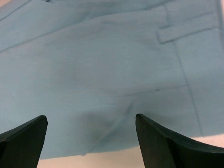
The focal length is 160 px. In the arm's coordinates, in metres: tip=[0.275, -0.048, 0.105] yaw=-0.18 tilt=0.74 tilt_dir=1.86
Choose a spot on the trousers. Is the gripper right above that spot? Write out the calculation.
Trousers: pixel (87, 60)
Spot straight below the gripper: (115, 99)
Error right in the picture ≈ -0.038 m
Error up in the picture ≈ 0.053 m
Picture right, in the arm's axes = (cos(yaw), sin(yaw)) = (cos(-0.18), sin(-0.18)) = (0.984, -0.179)
Picture up, in the arm's axes = (-sin(yaw), cos(yaw)) = (0.179, 0.984)
Move = error right * picture right + error up * picture up = -0.038 * (0.984, -0.179) + 0.053 * (0.179, 0.984) = (-0.028, 0.059) m
Goal = tip + move = (0.275, -0.048) + (-0.028, 0.059) = (0.247, 0.011) m
Distance to move = sqrt((-0.028)^2 + 0.059^2) = 0.065 m
Lined up (within 0.02 m)? 0.065 >= 0.02, so no
